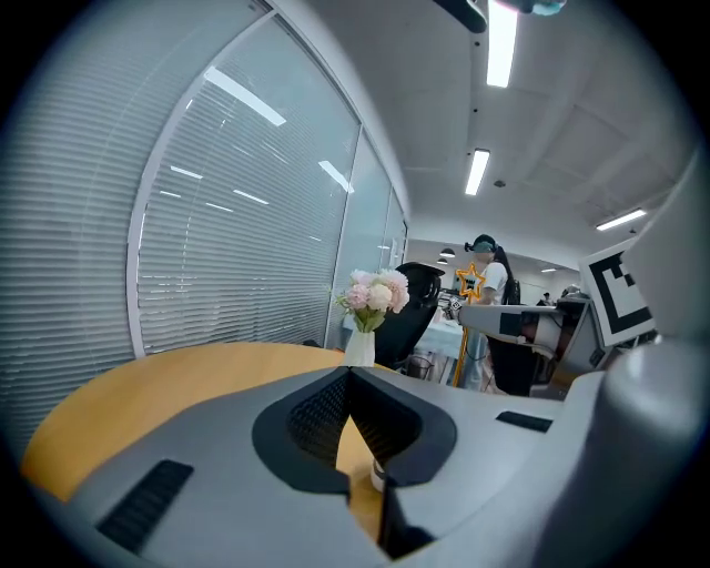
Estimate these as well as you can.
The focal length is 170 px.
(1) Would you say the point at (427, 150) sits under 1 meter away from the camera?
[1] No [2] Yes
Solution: 1
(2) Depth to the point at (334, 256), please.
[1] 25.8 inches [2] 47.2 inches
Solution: 2
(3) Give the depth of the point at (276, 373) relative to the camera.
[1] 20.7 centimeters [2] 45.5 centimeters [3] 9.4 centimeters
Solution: 2
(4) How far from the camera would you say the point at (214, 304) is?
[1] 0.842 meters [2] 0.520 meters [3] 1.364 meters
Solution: 2
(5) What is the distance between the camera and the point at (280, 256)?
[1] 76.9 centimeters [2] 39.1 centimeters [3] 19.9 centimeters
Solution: 1
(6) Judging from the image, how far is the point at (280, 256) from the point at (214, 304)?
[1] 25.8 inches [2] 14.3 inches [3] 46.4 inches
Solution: 2
